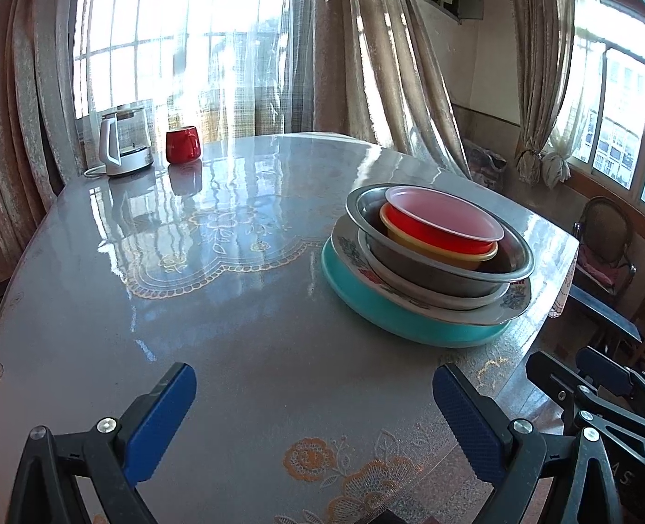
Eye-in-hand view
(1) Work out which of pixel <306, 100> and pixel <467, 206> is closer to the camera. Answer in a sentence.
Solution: Out of pixel <306, 100> and pixel <467, 206>, closest to the camera is pixel <467, 206>.
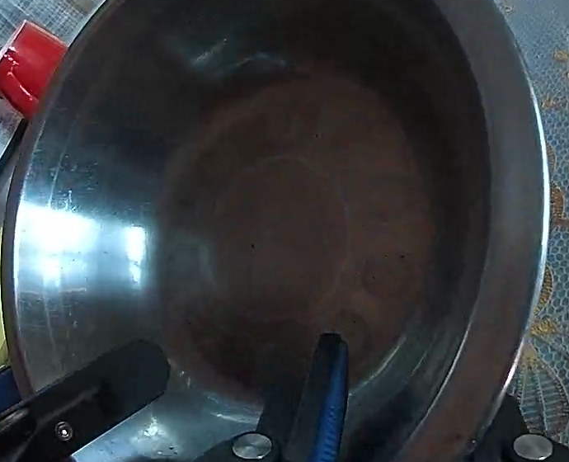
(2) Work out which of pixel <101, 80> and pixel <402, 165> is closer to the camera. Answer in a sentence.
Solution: Out of pixel <101, 80> and pixel <402, 165>, closest to the camera is pixel <402, 165>.
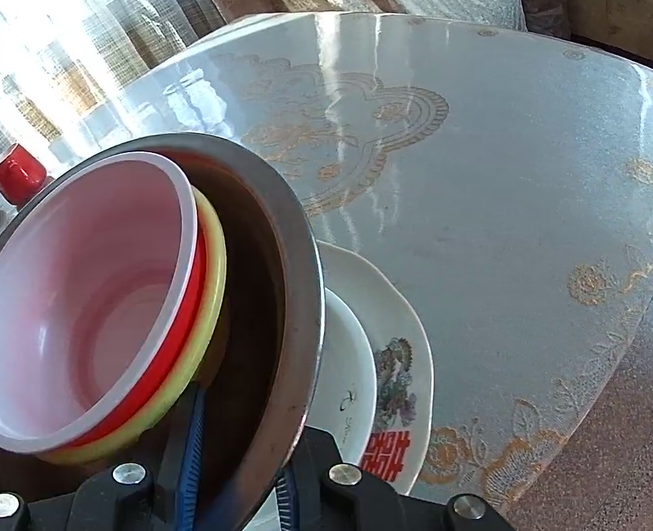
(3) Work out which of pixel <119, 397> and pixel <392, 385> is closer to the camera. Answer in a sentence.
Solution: Out of pixel <119, 397> and pixel <392, 385>, closest to the camera is pixel <119, 397>.
